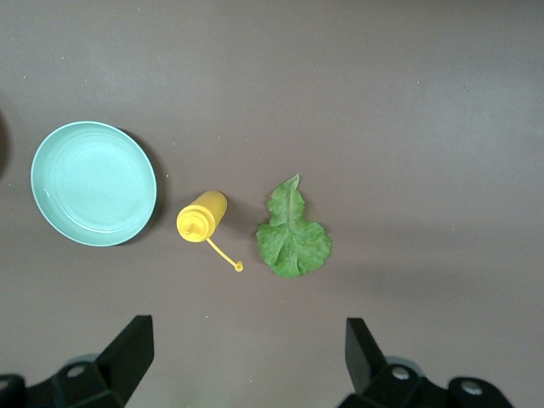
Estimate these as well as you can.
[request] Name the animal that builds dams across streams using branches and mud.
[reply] The beaver
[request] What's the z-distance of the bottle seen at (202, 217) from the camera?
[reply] 395 mm
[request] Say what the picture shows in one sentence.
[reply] A turquoise plate, a yellow squeeze bottle and a green leaf lie in a row on a plain gray surface, with black gripper fingers at the bottom edge.
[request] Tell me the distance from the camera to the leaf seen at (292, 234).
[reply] 537 mm
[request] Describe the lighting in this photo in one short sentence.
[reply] The lighting is soft and somewhat dim, with gentle shadows beside the objects.
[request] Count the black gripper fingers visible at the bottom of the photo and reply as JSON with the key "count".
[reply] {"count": 2}
